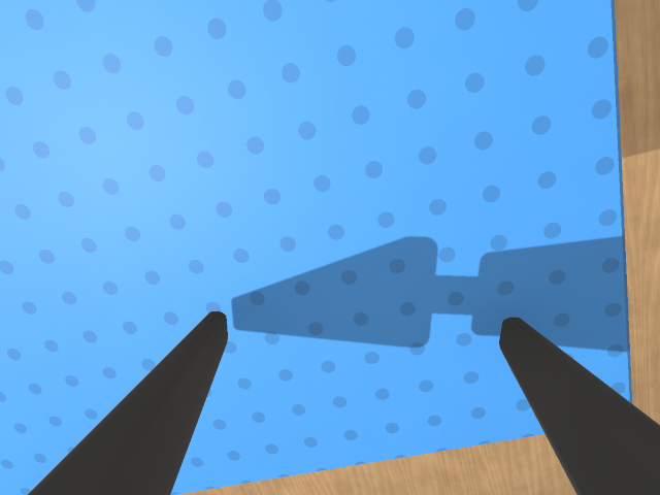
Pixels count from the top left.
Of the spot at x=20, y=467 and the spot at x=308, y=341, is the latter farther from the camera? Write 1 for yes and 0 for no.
0
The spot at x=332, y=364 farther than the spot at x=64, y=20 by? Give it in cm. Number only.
3.6
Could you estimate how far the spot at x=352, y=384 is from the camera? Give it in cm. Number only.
15.8
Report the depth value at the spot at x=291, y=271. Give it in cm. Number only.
14.3
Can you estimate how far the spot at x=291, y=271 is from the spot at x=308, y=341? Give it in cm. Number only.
2.8
